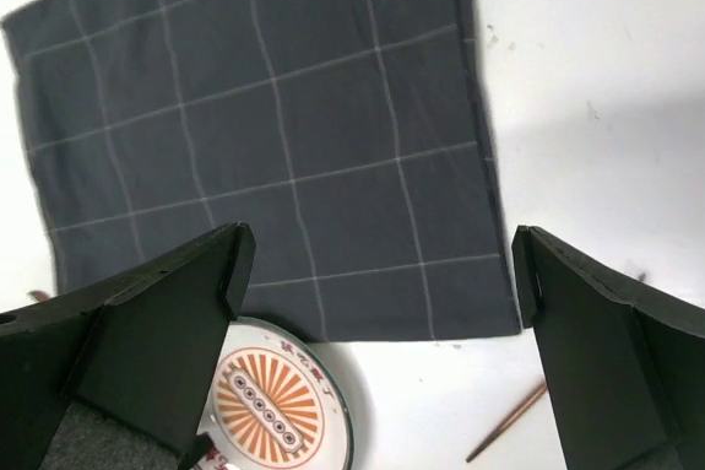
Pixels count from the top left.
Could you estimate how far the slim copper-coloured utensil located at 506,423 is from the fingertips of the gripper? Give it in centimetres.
31.8 centimetres
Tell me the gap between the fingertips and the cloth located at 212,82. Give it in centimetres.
33.5 centimetres
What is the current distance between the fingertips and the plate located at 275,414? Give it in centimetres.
39.1 centimetres
